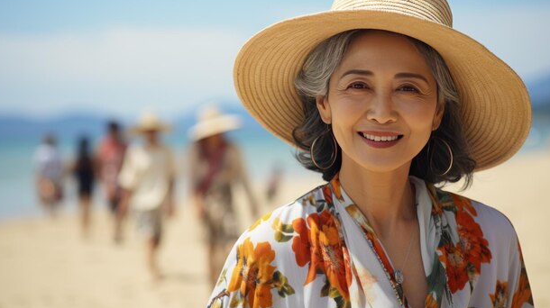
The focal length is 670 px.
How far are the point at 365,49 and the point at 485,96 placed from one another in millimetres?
514

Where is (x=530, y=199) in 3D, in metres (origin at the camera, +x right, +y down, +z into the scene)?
(5.22, 0.93, 13.63)

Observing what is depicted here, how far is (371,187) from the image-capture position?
2128 millimetres

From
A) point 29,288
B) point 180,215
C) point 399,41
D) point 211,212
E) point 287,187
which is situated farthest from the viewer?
point 287,187

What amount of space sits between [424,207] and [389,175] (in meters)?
0.15

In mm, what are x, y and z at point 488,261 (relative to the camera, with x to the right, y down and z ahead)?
(660, 333, 2066)

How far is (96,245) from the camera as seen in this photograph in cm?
1248

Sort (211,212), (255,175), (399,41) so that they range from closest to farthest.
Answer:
1. (399,41)
2. (211,212)
3. (255,175)

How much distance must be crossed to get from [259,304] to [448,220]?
68cm

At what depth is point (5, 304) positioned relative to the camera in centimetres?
803

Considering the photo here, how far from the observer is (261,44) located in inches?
88.7

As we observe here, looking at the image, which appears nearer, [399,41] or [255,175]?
[399,41]

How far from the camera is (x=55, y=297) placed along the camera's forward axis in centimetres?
832

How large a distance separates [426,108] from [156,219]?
601 cm

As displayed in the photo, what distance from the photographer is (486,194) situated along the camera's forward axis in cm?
1539

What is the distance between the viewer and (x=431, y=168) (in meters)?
2.35

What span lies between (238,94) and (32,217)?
18031 millimetres

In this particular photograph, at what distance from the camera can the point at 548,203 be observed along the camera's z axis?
41.6 feet

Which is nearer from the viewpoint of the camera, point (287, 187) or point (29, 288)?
point (29, 288)

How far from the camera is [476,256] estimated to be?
2.07 meters

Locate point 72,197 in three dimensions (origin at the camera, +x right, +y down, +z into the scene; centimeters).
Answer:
(-658, 142, 2168)

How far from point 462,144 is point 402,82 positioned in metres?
0.52

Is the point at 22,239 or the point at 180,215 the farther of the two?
the point at 180,215
